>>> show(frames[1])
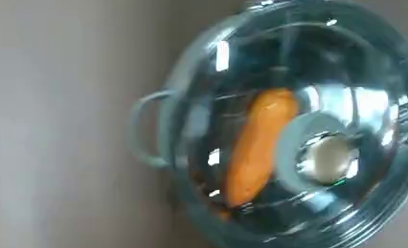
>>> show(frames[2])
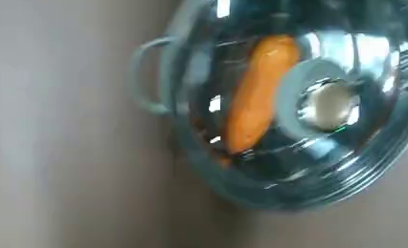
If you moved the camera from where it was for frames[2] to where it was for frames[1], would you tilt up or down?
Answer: up
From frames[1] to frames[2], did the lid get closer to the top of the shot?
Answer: yes
